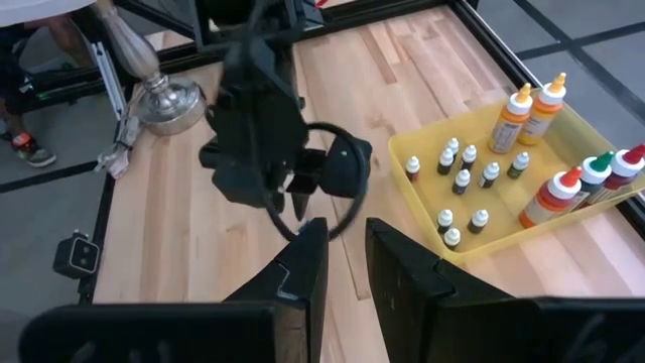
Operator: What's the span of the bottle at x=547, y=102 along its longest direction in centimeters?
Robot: about 10.9 centimetres
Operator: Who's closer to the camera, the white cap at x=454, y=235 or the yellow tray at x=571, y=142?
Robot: the white cap
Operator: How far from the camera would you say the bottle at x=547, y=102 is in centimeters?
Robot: about 43.3 centimetres
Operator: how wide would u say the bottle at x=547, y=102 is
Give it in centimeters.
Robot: about 3.7 centimetres
